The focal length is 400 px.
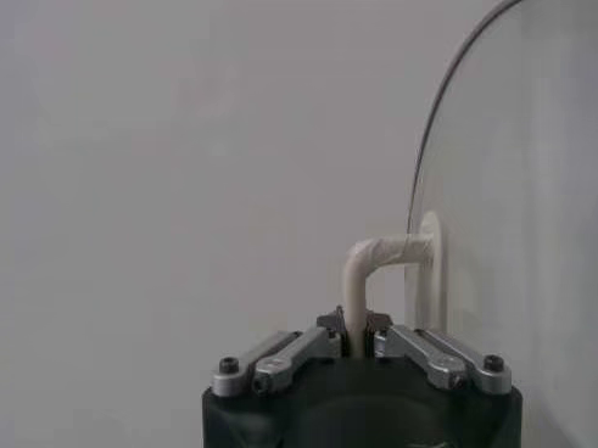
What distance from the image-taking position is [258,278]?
0.520 m

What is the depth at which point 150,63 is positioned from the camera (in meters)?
0.548

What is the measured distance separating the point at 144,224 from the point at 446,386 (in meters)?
0.485

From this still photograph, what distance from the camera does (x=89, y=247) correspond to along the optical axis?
56.5cm

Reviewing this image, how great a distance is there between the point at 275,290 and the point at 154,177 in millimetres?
222

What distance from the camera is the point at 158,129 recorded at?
54.6 centimetres

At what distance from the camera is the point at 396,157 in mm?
484

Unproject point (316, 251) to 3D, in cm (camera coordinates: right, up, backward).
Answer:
(2.3, -3.4, -50.5)

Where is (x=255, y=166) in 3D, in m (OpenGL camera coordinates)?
(-0.055, 0.074, -0.520)

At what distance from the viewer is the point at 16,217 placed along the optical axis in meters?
0.586

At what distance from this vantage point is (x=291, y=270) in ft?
1.677

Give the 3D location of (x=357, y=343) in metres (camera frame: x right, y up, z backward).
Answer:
(0.031, -0.064, -0.211)

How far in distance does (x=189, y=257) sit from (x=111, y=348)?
0.551 ft

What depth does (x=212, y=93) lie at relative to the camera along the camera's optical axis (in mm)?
531

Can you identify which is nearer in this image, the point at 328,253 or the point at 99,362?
the point at 328,253

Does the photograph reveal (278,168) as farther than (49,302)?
No

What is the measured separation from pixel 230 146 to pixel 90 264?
0.829 ft

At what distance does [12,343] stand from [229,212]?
365 millimetres

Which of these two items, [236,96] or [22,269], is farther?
[22,269]

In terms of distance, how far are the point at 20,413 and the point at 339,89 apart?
62.1 cm

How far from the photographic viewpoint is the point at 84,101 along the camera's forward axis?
568 mm
